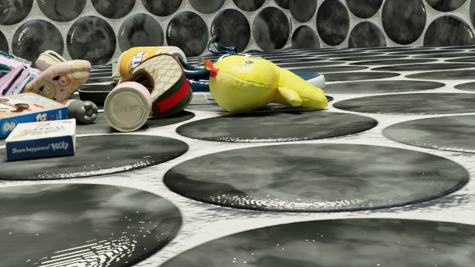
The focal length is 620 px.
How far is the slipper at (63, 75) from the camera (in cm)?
138.9
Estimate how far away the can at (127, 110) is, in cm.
91.5
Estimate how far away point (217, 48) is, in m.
1.11
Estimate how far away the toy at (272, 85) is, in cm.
100.4
